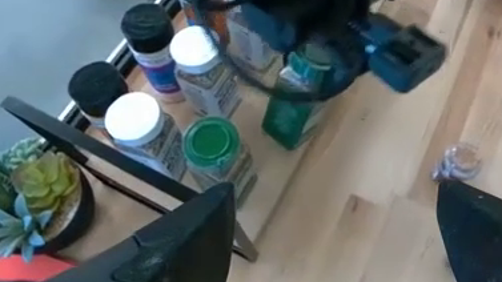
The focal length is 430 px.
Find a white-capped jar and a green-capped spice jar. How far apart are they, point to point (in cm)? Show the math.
White-capped jar: pixel (205, 77), depth ≈ 38.9 cm
Green-capped spice jar: pixel (217, 154), depth ≈ 33.2 cm
Offset across the image ≈ 6.9 cm
Depth offset = 38.9 - 33.2 = 5.7 cm
Distance = √(offset across the image² + depth offset²) = √(6.9² + 5.7²) = 8.9 cm
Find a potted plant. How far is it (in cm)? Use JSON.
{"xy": [21, 185], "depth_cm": 40.1}
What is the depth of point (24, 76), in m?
1.512
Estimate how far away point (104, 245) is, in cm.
45.2
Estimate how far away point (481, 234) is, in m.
0.085
